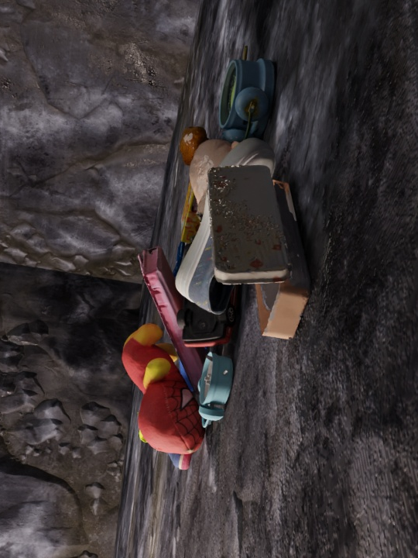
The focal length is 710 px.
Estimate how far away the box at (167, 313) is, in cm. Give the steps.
Edge pixels: (144, 250), (197, 384)
True span ≈ 22.4 cm
Apparent span = sqrt((197 - 144)^2 + (384 - 250)^2) = 144 px
Distance from the camera = focal length * true span / apparent span = 710 * 22.4 / 144 = 110.4 cm
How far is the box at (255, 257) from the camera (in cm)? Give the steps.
Edge pixels: (250, 165), (277, 338)
True span ≈ 18.6 cm
Apparent span = sqrt((277 - 250)^2 + (338 - 165)^2) = 175 px
Distance from the camera = focal length * true span / apparent span = 710 * 18.6 / 175 = 75.5 cm
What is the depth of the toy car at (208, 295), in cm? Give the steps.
Edge pixels: (201, 226), (209, 345)
True span ≈ 17.4 cm
Apparent span = sqrt((209 - 201)^2 + (345 - 226)^2) = 119 px
Distance from the camera = focal length * true span / apparent span = 710 * 17.4 / 119 = 103.8 cm
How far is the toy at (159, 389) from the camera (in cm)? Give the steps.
Edge pixels: (145, 323), (177, 453)
True span ≈ 21.4 cm
Apparent span = sqrt((177 - 145)^2 + (453 - 323)^2) = 134 px
Distance from the camera = focal length * true span / apparent span = 710 * 21.4 / 134 = 113.4 cm
